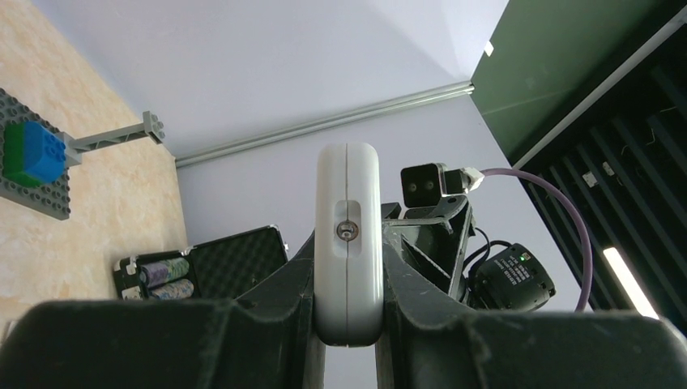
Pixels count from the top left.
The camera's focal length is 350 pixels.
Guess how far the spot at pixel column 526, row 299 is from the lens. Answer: Roughly 303 mm from the viewpoint.
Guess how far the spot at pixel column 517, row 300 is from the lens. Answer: Roughly 303 mm from the viewpoint.
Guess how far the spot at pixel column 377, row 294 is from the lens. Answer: Roughly 88 mm from the viewpoint.
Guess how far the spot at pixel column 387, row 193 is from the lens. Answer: Roughly 1014 mm from the viewpoint.
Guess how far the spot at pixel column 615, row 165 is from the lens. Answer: Roughly 1977 mm from the viewpoint.
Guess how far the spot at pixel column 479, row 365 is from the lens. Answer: Roughly 37 mm from the viewpoint.
